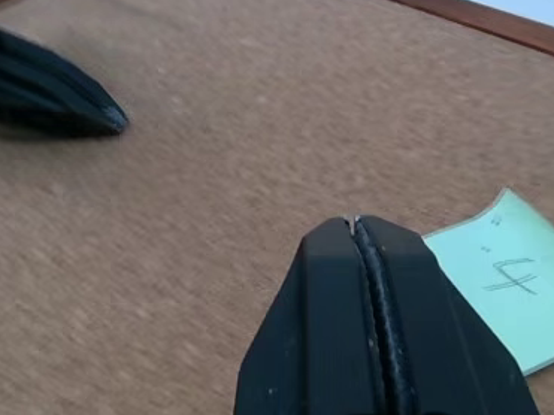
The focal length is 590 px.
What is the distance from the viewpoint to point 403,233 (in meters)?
0.086

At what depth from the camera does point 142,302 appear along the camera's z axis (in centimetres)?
17.3

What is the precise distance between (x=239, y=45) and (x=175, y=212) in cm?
10.3

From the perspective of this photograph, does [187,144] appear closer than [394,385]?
No

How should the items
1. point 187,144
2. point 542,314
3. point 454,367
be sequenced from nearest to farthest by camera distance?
point 454,367 < point 542,314 < point 187,144

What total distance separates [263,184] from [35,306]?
80 mm

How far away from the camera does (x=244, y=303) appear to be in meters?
0.169

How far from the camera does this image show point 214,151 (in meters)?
0.216

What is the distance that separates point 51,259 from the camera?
0.188m

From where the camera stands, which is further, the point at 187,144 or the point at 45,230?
the point at 187,144

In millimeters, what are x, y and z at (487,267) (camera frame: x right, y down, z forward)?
(60, 17, 167)

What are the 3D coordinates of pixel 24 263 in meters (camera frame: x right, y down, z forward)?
(-0.079, 0.018, 0.188)

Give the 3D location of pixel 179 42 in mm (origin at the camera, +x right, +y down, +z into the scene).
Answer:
(-45, -77, 273)

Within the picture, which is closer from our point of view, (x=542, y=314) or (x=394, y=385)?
(x=394, y=385)

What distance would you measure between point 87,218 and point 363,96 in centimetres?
11.3

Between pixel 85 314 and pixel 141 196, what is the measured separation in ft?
0.156

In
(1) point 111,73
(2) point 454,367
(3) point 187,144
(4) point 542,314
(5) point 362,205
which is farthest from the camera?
(1) point 111,73

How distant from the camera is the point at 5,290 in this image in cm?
18.2

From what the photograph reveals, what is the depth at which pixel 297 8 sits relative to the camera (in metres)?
0.283

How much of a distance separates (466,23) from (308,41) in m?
0.071

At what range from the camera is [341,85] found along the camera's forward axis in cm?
23.6

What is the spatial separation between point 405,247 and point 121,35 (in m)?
0.240

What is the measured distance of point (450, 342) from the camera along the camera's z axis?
0.217 feet
